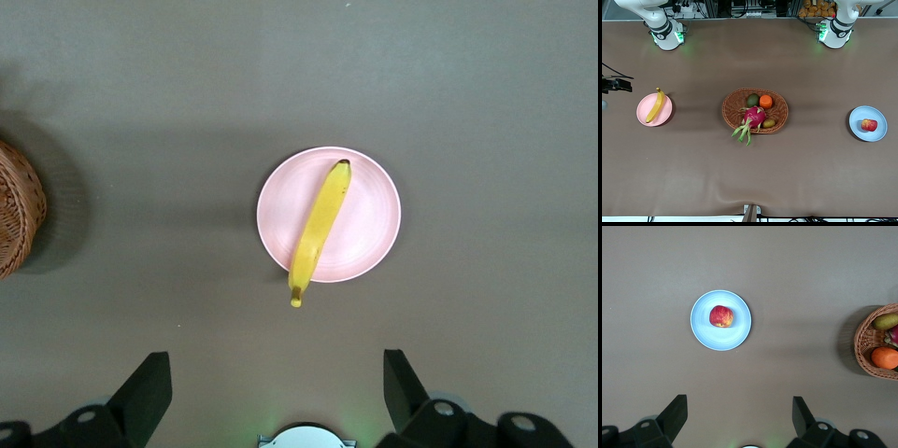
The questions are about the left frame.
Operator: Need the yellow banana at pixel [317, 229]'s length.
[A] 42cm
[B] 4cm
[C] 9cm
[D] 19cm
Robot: [D]
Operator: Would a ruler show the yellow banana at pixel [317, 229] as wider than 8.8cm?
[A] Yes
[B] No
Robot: [B]
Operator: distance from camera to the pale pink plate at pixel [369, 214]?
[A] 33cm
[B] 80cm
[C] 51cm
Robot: [C]
